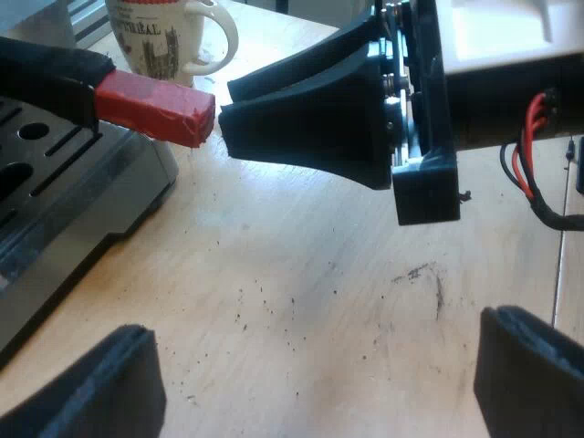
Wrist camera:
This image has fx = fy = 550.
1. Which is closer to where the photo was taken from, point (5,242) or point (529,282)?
point (5,242)
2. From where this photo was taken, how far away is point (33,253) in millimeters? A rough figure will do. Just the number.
295
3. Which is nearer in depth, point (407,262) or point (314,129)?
point (314,129)
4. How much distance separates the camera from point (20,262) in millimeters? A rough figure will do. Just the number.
289
